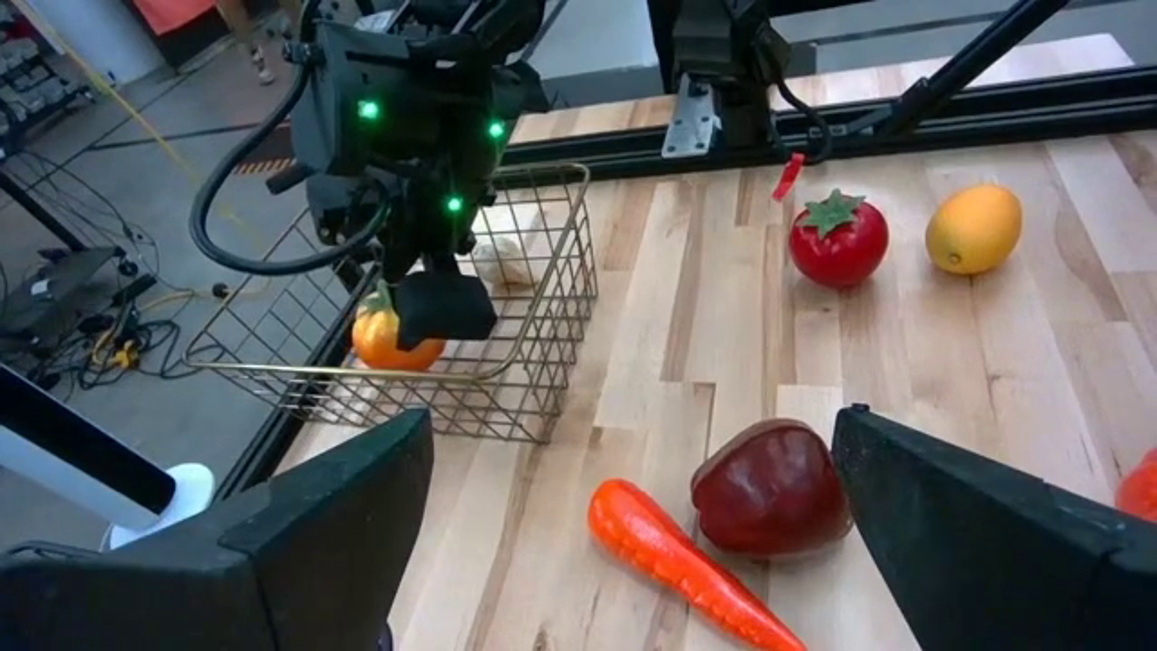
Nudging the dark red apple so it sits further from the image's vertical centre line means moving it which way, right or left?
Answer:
right
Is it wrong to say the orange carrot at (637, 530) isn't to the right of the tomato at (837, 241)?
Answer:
no
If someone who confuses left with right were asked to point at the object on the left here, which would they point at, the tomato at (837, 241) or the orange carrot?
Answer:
the tomato
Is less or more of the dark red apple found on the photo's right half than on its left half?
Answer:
more
